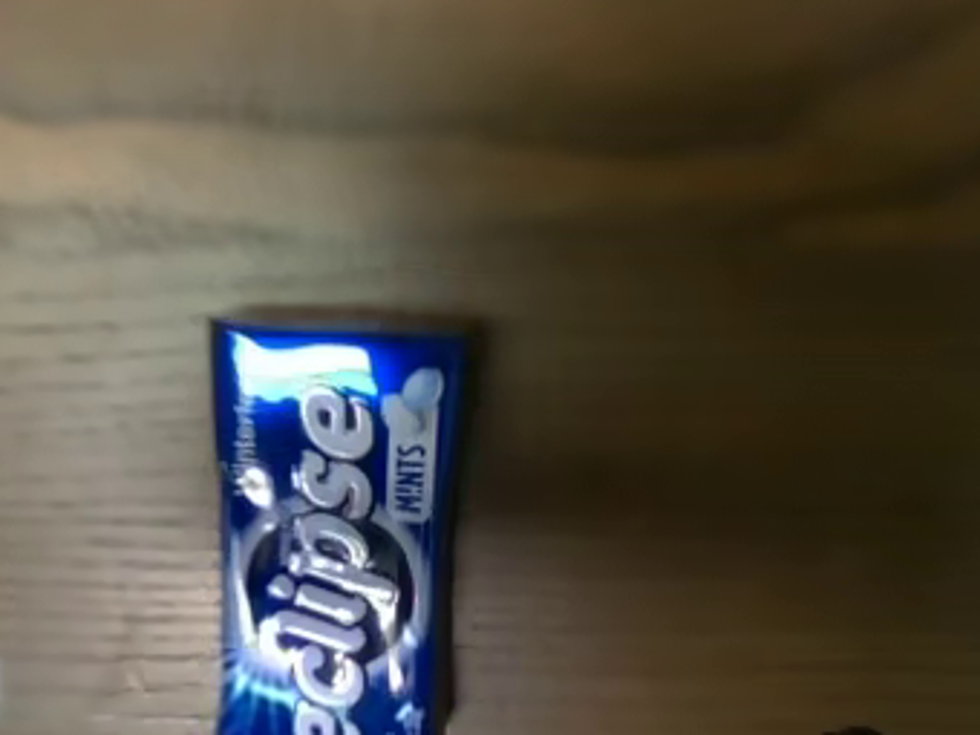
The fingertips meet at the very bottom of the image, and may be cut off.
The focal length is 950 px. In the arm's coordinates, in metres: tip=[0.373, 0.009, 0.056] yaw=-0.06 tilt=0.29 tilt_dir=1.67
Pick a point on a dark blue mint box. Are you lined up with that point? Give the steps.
Dark blue mint box: pixel (335, 399)
Spot straight below the gripper: (398, 573)
Gap right in the picture ~ -0.011 m
Gap up in the picture ~ 0.027 m
Picture right, in the arm's axes = (cos(yaw), sin(yaw)) = (cos(-0.06), sin(-0.06)) = (0.998, -0.060)
Picture up, in the arm's axes = (-sin(yaw), cos(yaw)) = (0.060, 0.998)
Move = gap right * picture right + gap up * picture up = -0.011 * (0.998, -0.060) + 0.027 * (0.060, 0.998) = (-0.009, 0.028) m
Goal = tip + move = (0.373, 0.009) + (-0.009, 0.028) = (0.364, 0.037) m
Distance to move = sqrt((-0.009)**2 + 0.028**2) = 0.029 m
Lined up (within 0.02 m)? 0.029 >= 0.02, so no
